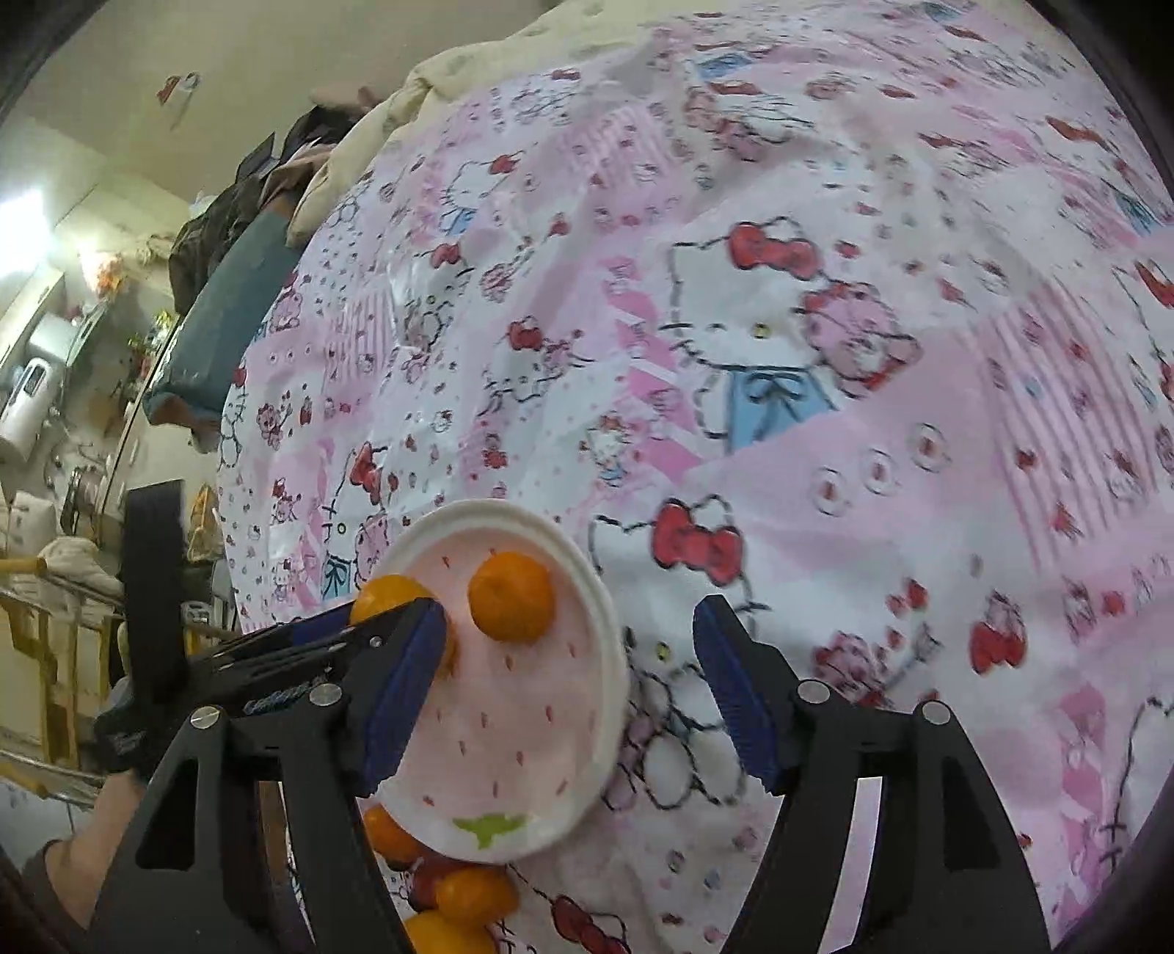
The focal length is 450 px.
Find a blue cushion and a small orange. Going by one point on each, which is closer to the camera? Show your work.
Blue cushion: pixel (221, 322), depth ≈ 43.4 cm
Small orange: pixel (512, 599), depth ≈ 20.6 cm
Depths: 20.6 < 43.4
Closer to the camera: small orange
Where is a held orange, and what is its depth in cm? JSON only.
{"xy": [381, 594], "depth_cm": 22.3}
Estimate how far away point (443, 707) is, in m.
0.241
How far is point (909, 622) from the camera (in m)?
0.123
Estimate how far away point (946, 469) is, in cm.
12.4
